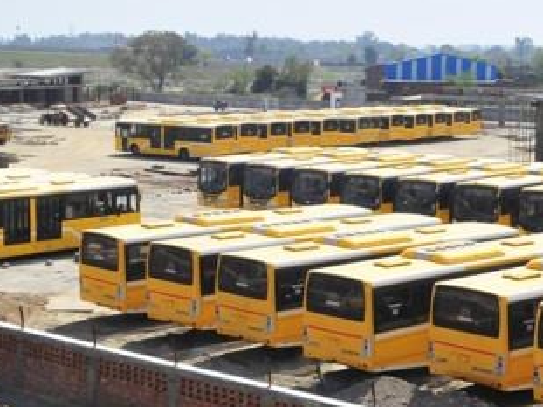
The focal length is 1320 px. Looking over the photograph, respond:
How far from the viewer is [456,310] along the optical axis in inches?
877

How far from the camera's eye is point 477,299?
2209cm

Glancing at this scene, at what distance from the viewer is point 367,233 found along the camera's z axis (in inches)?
1138

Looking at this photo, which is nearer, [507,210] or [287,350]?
[287,350]

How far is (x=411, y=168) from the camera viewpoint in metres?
42.3

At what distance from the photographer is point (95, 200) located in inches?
1511

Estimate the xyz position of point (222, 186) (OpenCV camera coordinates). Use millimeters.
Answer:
(-1675, -599, 45553)

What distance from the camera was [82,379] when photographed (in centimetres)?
2221

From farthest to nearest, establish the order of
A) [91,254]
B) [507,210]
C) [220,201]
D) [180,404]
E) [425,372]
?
1. [220,201]
2. [507,210]
3. [91,254]
4. [425,372]
5. [180,404]

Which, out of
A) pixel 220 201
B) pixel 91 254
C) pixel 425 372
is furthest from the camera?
pixel 220 201

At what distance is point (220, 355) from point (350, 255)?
3.29m

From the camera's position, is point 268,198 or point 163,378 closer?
point 163,378

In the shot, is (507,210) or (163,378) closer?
(163,378)

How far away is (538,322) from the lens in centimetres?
2089

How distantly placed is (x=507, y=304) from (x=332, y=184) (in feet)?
65.1

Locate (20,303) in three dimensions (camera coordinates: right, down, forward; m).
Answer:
(-5.94, 2.35, 31.49)

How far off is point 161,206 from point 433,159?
417 inches

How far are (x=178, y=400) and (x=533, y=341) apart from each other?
5.96 meters

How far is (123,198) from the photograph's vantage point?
39.0 m

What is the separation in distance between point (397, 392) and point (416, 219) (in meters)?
11.2

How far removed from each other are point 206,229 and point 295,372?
622cm

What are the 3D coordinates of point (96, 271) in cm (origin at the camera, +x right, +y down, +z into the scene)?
(-378, 147, 2880)

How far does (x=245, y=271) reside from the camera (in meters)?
25.5
